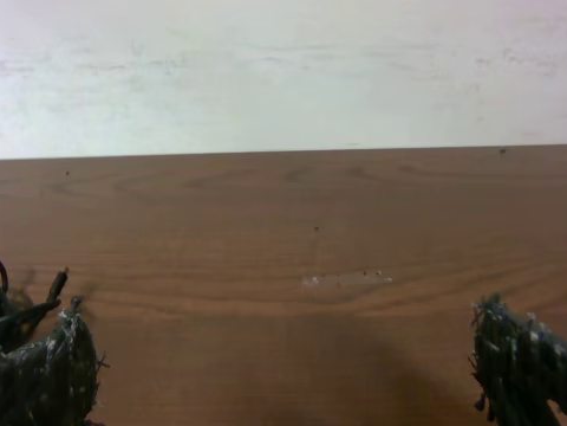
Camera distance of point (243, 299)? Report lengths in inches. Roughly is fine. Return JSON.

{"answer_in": 13}

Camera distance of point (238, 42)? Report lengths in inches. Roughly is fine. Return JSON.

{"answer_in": 20}

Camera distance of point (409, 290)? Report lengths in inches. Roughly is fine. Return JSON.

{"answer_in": 14}

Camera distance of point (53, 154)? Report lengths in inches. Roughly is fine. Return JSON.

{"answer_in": 24}

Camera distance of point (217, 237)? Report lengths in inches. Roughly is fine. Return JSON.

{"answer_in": 17}

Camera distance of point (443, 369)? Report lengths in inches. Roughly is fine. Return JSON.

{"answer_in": 11}

